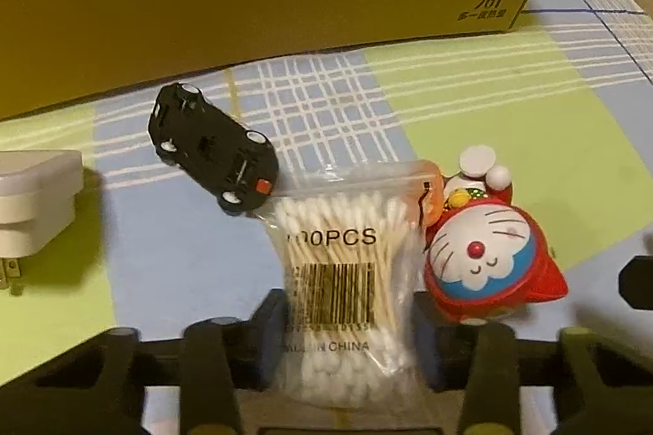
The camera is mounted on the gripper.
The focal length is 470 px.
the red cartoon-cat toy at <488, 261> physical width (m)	0.042
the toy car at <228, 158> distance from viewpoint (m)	0.182
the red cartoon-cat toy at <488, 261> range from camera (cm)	15.2
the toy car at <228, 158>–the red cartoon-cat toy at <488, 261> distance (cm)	10.5
